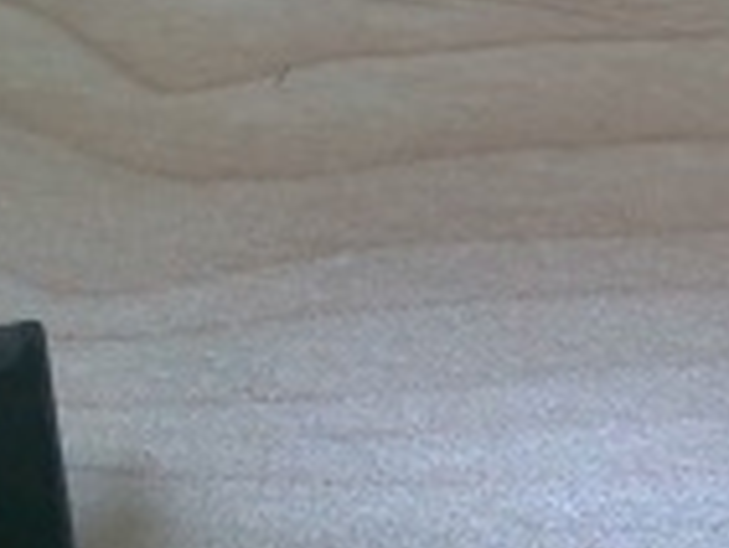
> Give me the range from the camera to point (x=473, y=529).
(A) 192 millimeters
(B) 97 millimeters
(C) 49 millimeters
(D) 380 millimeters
(B) 97 millimeters
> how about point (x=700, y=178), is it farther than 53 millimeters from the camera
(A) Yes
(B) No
(A) Yes
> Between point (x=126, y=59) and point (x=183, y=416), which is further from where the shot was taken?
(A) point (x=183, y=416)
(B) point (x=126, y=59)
(B) point (x=126, y=59)
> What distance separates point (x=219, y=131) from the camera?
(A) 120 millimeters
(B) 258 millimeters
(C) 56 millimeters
(A) 120 millimeters
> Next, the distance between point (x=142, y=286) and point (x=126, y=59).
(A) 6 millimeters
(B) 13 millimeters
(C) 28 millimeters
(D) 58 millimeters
(C) 28 millimeters
